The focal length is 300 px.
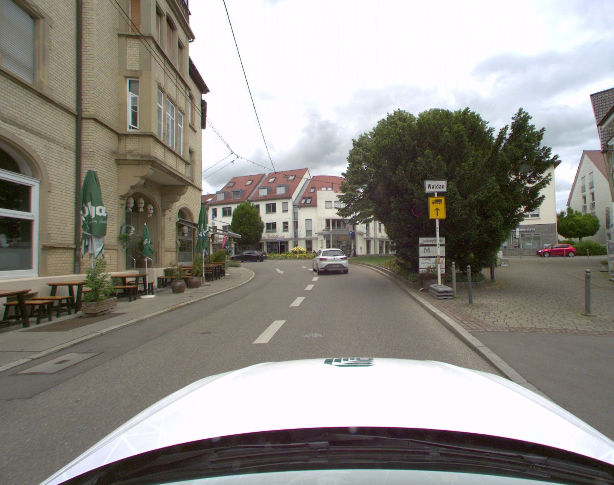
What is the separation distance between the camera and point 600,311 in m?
5.52

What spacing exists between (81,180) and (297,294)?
7.14 m

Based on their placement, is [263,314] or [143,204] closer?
[263,314]

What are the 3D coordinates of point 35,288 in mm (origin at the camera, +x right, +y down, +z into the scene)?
(-6411, 1092, 8137)

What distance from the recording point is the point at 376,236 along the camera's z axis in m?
53.1

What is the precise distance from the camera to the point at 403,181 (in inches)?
349

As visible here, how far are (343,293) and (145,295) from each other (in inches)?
273

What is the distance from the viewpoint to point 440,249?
882 centimetres

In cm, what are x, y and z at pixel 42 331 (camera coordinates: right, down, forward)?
(-501, 170, 651)

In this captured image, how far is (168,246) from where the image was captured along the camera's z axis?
14525 mm

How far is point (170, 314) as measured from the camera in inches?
315

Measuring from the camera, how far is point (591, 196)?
38.0 metres

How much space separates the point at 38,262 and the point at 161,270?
5.14 metres

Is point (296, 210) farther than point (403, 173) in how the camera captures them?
Yes

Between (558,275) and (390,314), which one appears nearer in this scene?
(390,314)

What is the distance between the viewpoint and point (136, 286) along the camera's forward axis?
10.3 m

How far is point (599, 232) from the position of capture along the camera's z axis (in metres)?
36.3

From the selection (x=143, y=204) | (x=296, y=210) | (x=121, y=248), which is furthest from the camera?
(x=296, y=210)

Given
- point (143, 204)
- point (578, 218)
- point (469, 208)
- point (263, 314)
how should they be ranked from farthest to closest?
point (578, 218), point (143, 204), point (469, 208), point (263, 314)

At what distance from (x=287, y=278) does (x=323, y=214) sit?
108 feet

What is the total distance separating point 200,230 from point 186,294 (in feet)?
18.8

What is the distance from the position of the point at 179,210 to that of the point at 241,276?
496 centimetres

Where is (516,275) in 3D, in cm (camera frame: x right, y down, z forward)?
(1005, 154, 1327)
